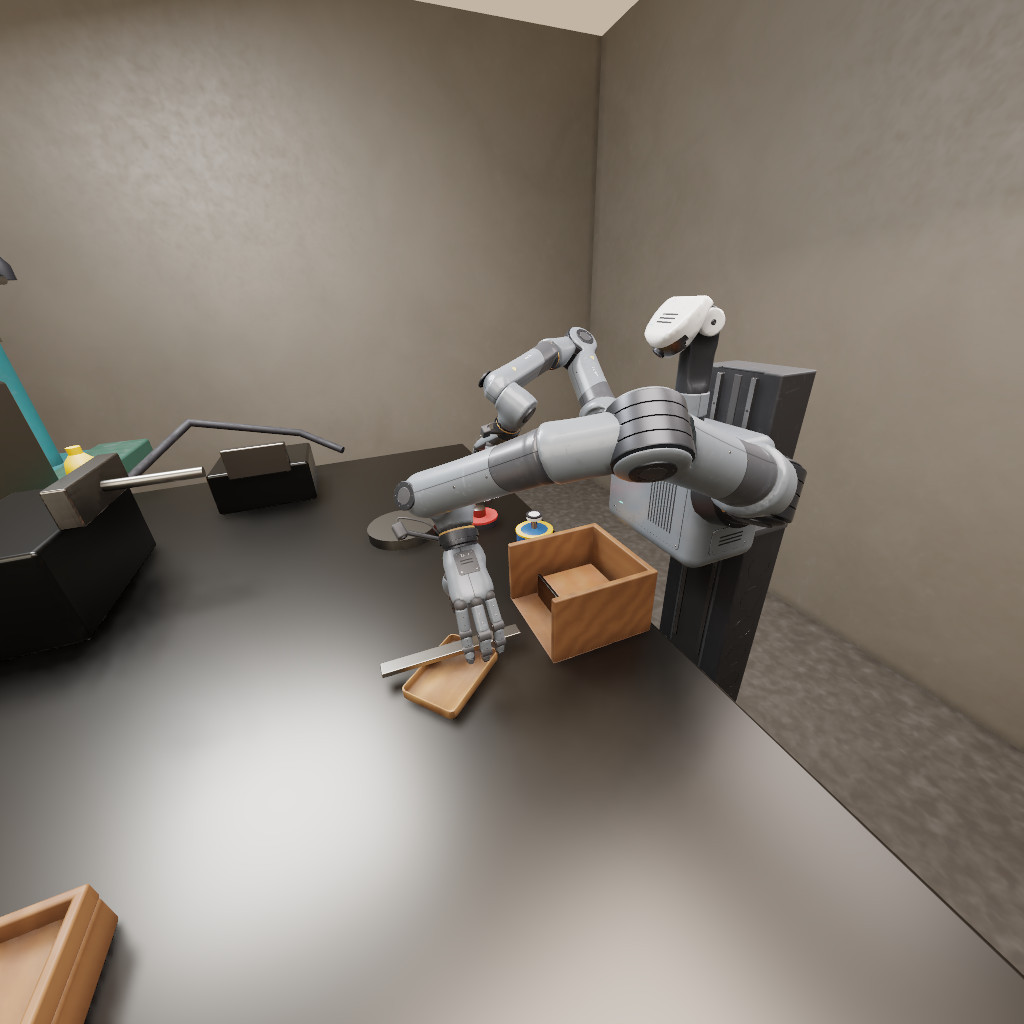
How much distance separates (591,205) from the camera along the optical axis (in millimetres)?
2872

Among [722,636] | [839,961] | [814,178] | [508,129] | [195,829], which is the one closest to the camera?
[839,961]

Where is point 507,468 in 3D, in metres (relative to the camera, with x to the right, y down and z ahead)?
(-0.006, -0.054, 0.521)

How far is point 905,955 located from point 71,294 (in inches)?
135.19

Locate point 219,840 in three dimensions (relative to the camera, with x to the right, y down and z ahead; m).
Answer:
(-0.343, 0.385, 0.495)

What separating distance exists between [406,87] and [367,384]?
158.2 centimetres

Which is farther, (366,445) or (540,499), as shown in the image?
(540,499)

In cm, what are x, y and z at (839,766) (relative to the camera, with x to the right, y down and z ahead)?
(107.3, 83.4, 138.4)

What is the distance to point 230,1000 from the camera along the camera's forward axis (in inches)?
14.93

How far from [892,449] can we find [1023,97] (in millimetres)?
987

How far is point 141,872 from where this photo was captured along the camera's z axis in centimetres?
46.9

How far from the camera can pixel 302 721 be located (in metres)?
0.634

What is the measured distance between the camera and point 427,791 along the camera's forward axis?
53.6 cm

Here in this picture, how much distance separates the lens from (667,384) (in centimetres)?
258.2

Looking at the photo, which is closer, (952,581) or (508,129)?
(952,581)

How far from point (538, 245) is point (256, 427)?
7.299 ft

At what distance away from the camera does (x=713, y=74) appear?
1.925m

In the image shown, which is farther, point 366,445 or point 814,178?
point 366,445

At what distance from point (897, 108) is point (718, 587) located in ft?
5.658

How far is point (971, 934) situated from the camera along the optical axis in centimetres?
39.9

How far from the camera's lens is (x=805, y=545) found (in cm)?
196.5

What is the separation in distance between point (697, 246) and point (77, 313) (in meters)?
3.190

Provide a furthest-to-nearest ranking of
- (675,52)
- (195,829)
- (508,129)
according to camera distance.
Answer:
(508,129), (675,52), (195,829)
